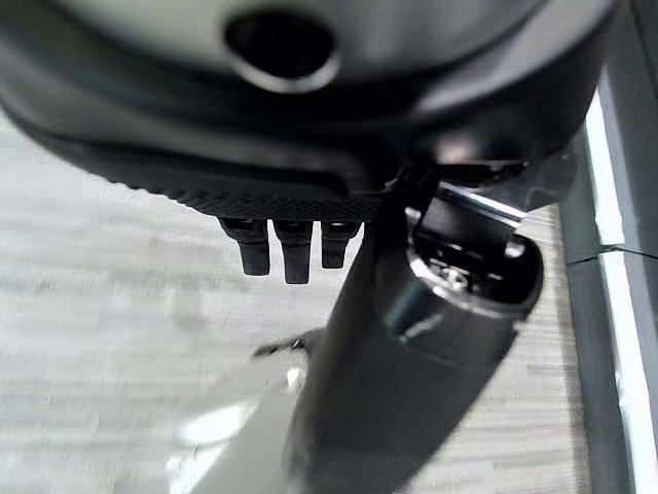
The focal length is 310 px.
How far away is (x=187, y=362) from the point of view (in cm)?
51.8

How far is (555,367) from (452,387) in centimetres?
84.7

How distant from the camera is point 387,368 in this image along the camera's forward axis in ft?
0.207

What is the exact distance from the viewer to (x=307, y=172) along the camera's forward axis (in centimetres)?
6.4

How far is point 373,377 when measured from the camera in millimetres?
66

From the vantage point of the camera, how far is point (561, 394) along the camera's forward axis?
72.1cm

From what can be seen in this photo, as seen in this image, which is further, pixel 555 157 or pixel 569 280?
pixel 569 280

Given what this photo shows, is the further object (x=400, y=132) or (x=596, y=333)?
(x=596, y=333)

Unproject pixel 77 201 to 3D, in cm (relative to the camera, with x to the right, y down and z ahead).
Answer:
(-44.0, -9.8, 51.3)

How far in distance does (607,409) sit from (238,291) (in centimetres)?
84.4

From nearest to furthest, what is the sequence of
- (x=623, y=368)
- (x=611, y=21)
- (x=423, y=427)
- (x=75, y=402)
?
1. (x=611, y=21)
2. (x=423, y=427)
3. (x=75, y=402)
4. (x=623, y=368)

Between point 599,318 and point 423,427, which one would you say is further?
point 599,318

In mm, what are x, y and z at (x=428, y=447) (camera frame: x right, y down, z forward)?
(19, 42, 70)

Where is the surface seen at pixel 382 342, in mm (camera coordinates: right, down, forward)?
(8, 16, 61)

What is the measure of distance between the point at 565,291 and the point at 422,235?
0.885 metres

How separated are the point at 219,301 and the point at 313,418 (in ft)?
1.670

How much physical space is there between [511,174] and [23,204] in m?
0.698

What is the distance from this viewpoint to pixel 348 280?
0.076 m

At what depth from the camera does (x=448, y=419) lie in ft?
0.211

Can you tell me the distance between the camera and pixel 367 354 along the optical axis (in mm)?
65

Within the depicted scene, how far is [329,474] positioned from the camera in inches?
3.49

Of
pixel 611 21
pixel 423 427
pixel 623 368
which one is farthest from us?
pixel 623 368

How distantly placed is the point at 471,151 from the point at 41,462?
0.678 meters
